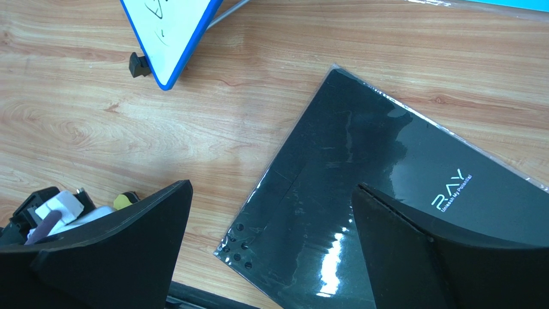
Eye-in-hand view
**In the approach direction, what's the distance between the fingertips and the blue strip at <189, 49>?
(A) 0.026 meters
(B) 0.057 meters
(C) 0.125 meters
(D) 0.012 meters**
C

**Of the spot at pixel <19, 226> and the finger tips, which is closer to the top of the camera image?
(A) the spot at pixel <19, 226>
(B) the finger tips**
B

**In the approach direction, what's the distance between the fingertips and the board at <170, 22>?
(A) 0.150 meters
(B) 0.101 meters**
A

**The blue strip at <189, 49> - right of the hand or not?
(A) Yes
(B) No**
B

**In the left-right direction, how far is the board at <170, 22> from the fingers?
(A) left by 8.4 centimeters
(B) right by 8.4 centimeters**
A

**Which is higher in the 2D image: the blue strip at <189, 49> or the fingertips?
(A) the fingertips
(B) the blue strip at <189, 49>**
B

